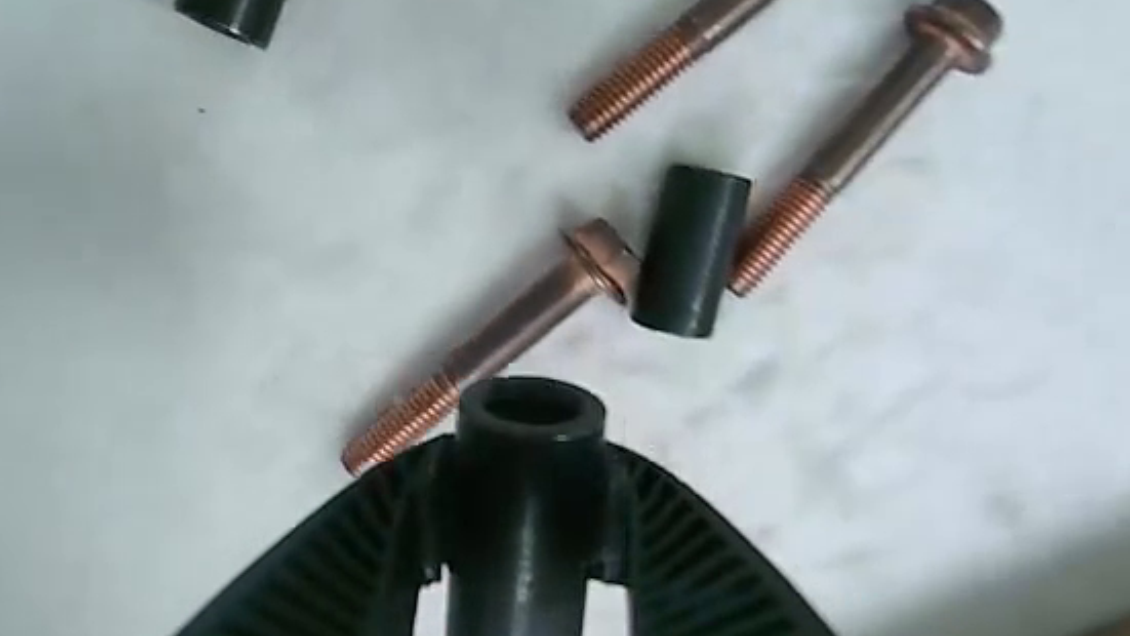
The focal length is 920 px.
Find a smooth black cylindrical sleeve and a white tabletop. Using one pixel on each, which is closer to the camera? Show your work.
Smooth black cylindrical sleeve: pixel (526, 579), depth ≈ 12.2 cm
White tabletop: pixel (76, 249), depth ≈ 18.3 cm
Comparison: 12.2 < 18.3
Closer to the camera: smooth black cylindrical sleeve
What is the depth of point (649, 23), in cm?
19.1
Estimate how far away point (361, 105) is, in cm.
18.6
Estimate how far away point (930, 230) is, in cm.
21.0
